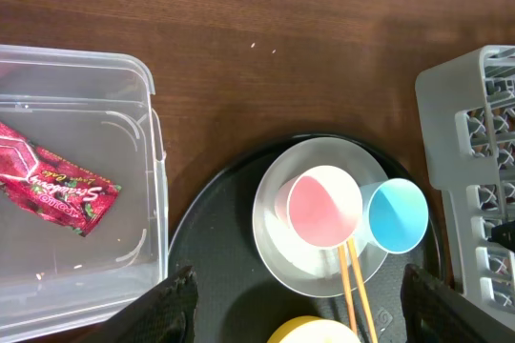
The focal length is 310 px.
If the red wrapper is the target, which direction of camera turn would correct the aim, left or right?
Options: right | left
=> left
Would the red wrapper be on the left or right hand side of a person facing the camera head-on?
Options: right | left
=> right
